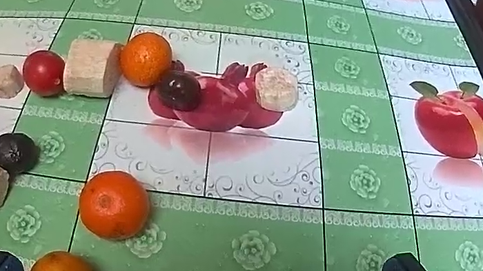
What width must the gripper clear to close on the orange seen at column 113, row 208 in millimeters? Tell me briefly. Looks like 35 millimeters.
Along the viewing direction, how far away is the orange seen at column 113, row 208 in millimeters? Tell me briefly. Somewhere near 198 millimeters.
